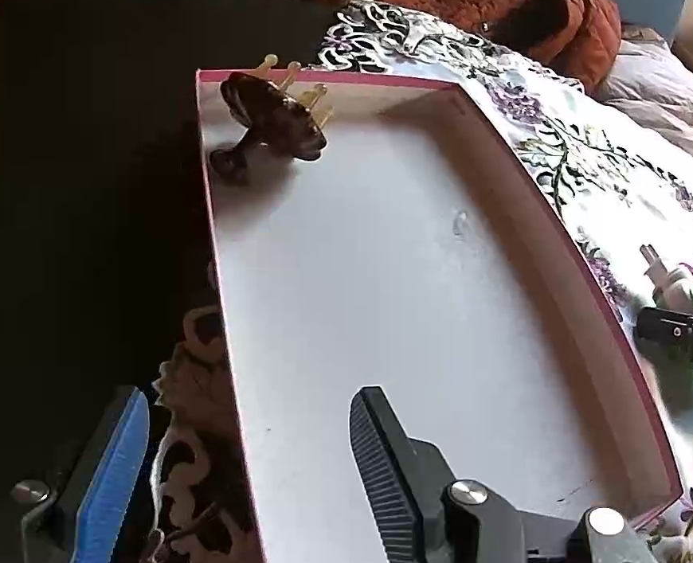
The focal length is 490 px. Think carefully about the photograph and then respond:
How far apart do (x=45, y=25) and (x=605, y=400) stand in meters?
0.484

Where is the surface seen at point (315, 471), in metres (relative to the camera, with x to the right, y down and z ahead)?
(-0.010, 0.070, 0.172)

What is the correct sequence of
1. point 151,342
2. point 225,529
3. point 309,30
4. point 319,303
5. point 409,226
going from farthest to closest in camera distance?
point 309,30, point 409,226, point 319,303, point 151,342, point 225,529

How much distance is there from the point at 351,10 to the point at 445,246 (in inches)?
11.36

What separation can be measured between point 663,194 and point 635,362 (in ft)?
0.953

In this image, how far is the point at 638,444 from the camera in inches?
7.77

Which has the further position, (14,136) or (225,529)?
(14,136)

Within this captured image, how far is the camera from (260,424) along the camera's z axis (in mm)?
176

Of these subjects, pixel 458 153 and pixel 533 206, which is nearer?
pixel 533 206

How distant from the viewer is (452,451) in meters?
0.190

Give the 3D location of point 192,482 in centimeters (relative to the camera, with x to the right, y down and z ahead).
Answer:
(-5.1, 7.2, 15.6)

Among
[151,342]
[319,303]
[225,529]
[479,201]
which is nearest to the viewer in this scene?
[225,529]

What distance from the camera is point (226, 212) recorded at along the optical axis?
23.5 centimetres

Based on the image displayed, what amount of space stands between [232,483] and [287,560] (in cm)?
3.4

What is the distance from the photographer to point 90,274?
195mm

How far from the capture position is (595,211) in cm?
33.0

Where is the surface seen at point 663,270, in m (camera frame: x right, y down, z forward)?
(0.208, -0.005, 0.269)

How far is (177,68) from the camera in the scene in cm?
30.8

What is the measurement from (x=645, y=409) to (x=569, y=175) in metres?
0.210

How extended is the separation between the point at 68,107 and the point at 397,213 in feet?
0.701

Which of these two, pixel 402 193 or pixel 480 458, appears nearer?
pixel 480 458

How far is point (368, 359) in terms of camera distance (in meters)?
0.206

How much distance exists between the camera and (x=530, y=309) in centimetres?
24.8
